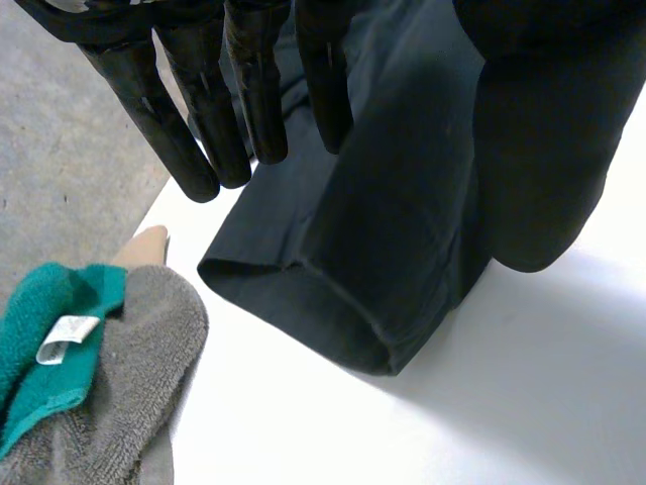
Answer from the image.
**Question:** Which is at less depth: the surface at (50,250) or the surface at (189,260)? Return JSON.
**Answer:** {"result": "surface at (189,260)"}

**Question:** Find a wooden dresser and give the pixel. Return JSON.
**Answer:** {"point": null}

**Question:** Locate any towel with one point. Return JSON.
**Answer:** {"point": [122, 384]}

